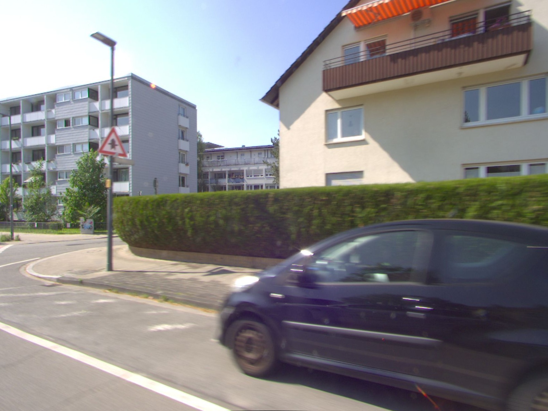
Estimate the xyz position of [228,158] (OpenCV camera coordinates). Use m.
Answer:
(-9.41, -9.45, 69.65)

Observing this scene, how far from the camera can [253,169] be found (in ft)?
217

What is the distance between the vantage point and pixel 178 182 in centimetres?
3904

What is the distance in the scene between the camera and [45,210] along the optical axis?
30919 mm

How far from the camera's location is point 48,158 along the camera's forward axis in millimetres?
36730

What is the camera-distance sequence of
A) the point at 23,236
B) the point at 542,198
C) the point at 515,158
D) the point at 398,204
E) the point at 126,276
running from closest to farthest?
the point at 542,198, the point at 398,204, the point at 126,276, the point at 515,158, the point at 23,236

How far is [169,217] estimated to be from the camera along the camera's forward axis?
31.7 ft

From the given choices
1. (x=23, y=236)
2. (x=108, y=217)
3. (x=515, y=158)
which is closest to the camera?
(x=515, y=158)

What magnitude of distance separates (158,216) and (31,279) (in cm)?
341

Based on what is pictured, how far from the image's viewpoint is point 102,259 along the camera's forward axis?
10834 mm

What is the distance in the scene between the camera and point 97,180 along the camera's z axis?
26.8 m

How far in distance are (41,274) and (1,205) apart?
109 ft

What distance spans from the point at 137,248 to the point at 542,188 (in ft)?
35.8

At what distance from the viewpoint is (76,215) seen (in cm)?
2655

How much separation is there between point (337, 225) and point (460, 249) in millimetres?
4537

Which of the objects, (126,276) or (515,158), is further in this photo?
(515,158)

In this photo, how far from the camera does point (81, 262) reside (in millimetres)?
10215

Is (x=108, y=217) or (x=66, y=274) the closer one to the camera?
(x=66, y=274)

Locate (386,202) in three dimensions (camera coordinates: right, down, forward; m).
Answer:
(2.21, -0.06, 6.68)

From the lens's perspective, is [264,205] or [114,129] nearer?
[264,205]

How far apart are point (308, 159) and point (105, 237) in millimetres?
14014

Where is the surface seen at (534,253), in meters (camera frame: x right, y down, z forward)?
(1.77, 0.31, 2.32)

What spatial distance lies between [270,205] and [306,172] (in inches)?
326
